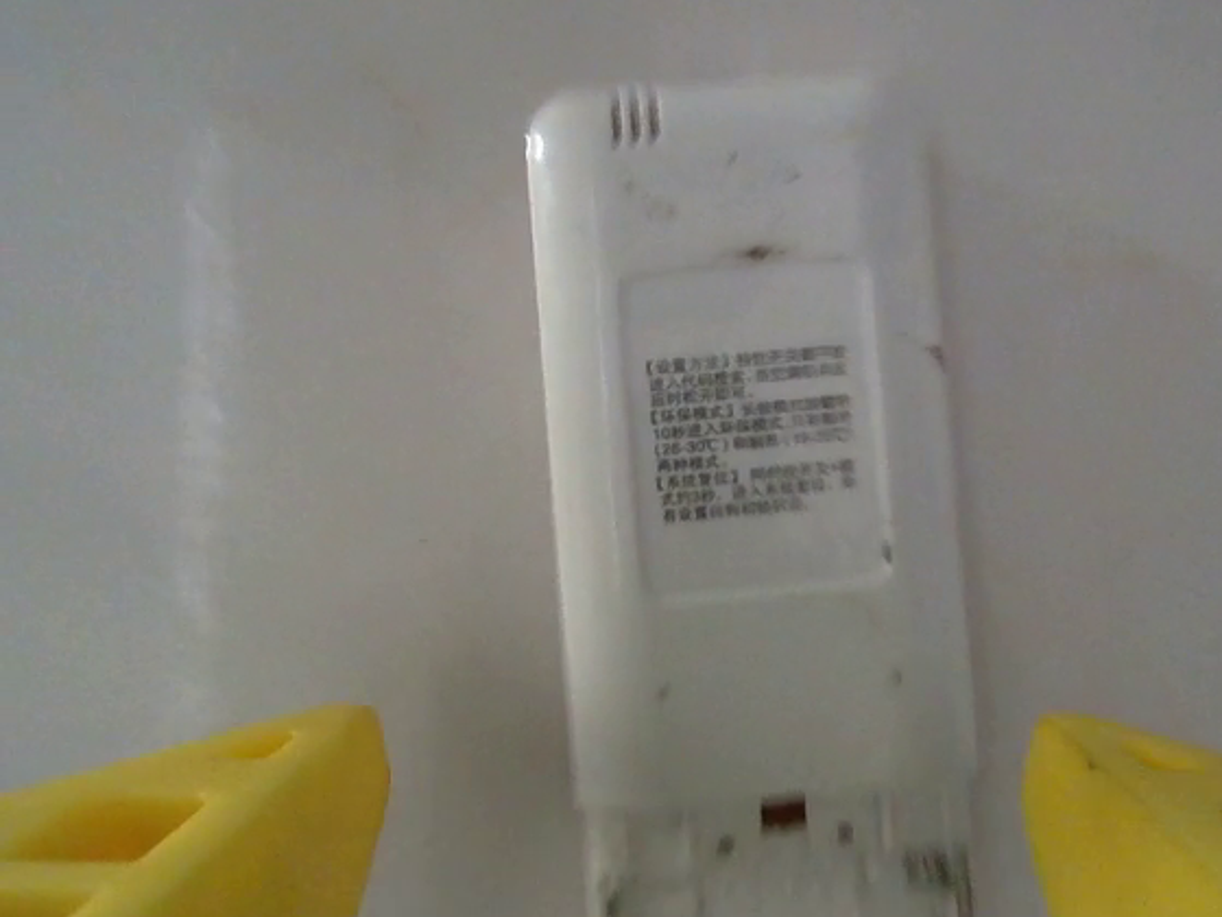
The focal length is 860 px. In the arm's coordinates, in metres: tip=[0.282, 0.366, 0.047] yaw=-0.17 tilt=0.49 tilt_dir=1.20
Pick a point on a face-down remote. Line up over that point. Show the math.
Face-down remote: pixel (753, 553)
Spot straight below the gripper: (692, 706)
Offset right in the image ≈ 0.008 m
Offset up in the image ≈ 0.020 m
Image right, in the arm's axes = (cos(yaw), sin(yaw)) = (cos(-0.17), sin(-0.17)) = (0.986, -0.169)
Image up, in the arm's axes = (-sin(yaw), cos(yaw)) = (0.169, 0.986)
Move = offset right × image right + offset up × image up = 0.008 × (0.986, -0.169) + 0.020 × (0.169, 0.986) = (0.011, 0.018) m
Goal = tip + move = (0.282, 0.366) + (0.011, 0.018) = (0.293, 0.384) m
Distance to move = √(0.011² + 0.018²) = 0.021 m
Lined up before moving (within 0.02 m)? 0.021 ≥ 0.02, so no
